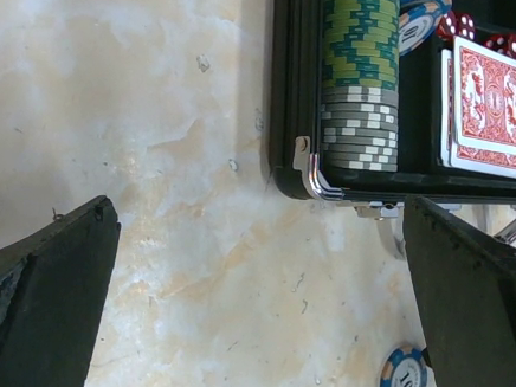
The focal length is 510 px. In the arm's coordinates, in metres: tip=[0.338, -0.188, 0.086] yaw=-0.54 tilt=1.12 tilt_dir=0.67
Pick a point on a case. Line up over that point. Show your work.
Case: pixel (286, 38)
Going straight down, the gripper lands at: (155, 209)
Gap right in the image ≈ 0.054 m
Gap up in the image ≈ 0.078 m
Image right, in the arm's axes = (cos(yaw), sin(yaw)) = (cos(-0.54), sin(-0.54)) = (0.858, -0.514)
Image up, in the arm's axes = (-sin(yaw), cos(yaw)) = (0.514, 0.858)
Move = gap right * image right + gap up * image up = 0.054 * (0.858, -0.514) + 0.078 * (0.514, 0.858) = (0.086, 0.039) m
Target = tip + move = (0.338, -0.188) + (0.086, 0.039) = (0.424, -0.149) m
Length of the move = sqrt(0.086^2 + 0.039^2) = 0.094 m
Lined up already (within 0.02 m)? 0.094 >= 0.02, so no
